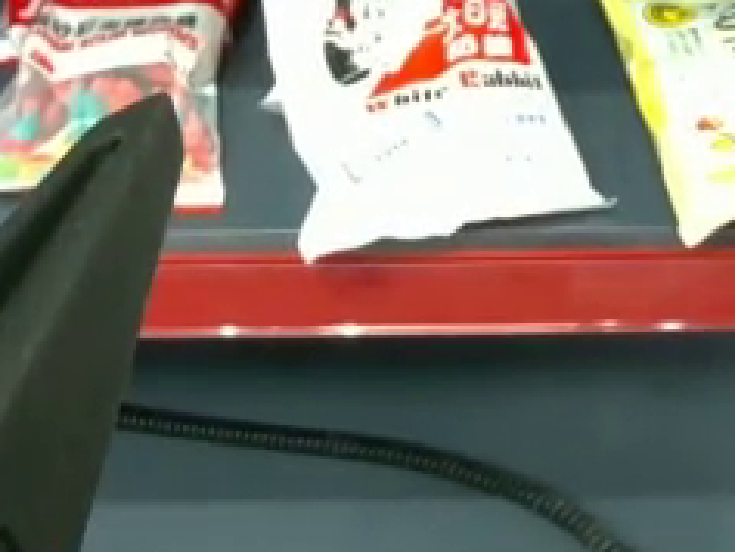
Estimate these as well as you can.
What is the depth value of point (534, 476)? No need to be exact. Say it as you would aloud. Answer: Sixty-seven centimetres
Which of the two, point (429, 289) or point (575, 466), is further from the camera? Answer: Point (575, 466)
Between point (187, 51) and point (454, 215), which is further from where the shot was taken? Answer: Point (187, 51)
